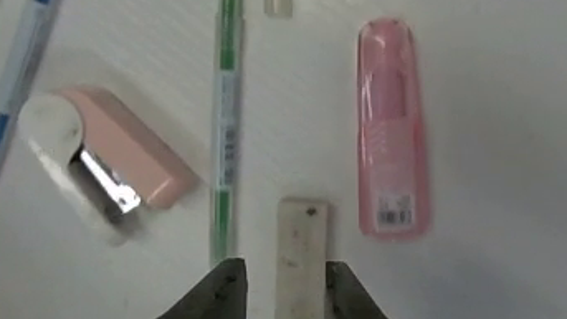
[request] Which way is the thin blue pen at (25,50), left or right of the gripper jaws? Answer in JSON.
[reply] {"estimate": "left"}
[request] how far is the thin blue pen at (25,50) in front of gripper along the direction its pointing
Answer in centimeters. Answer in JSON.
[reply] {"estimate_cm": 13}
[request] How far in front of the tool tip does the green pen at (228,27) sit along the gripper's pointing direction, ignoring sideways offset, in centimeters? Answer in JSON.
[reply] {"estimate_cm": 13}
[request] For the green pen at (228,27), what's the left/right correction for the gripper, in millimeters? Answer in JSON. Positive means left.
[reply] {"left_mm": 26}
